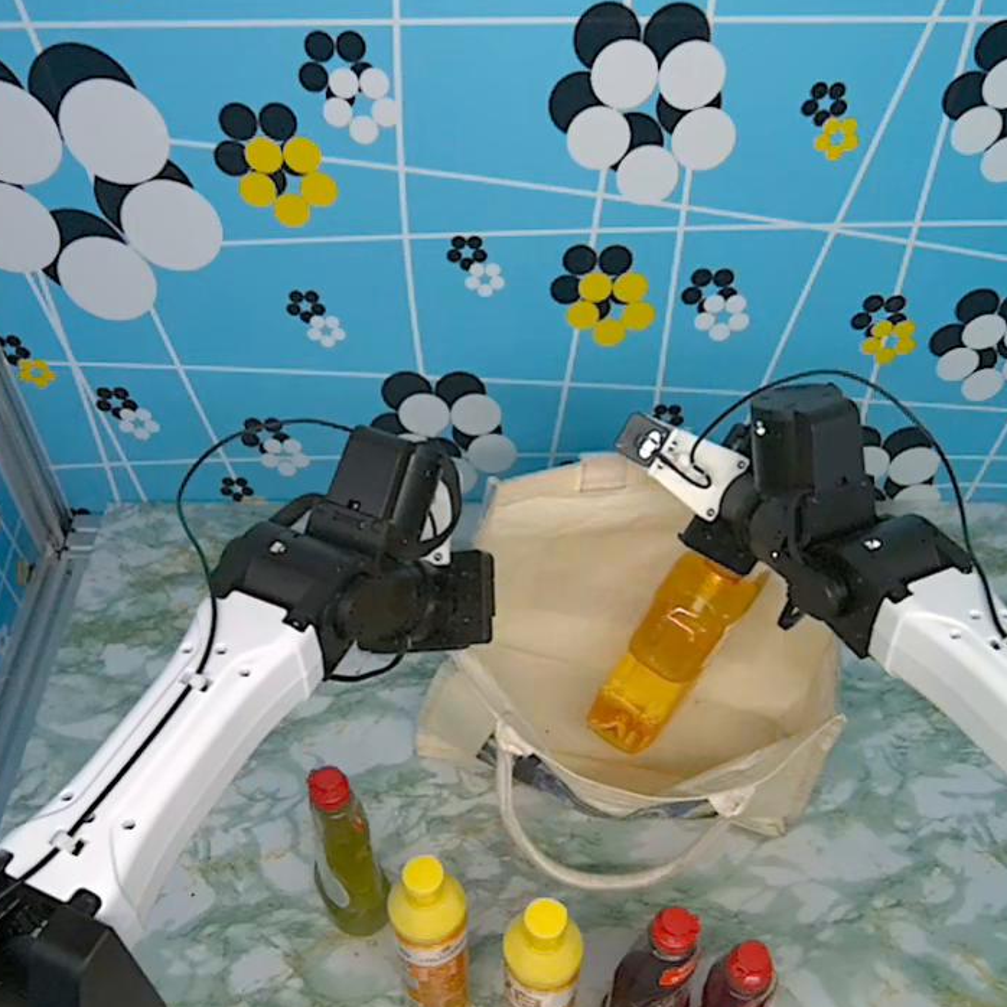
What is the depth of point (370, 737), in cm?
105.2
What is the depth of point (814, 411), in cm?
63.7
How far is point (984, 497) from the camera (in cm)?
123.5
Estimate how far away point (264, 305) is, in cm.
105.8
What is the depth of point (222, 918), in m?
0.929
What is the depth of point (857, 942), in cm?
91.5
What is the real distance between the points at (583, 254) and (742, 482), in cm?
37.6
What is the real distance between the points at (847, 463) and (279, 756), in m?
0.619
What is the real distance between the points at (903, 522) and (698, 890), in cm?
42.6
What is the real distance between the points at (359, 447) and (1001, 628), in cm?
37.1
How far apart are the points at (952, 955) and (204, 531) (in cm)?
88.0
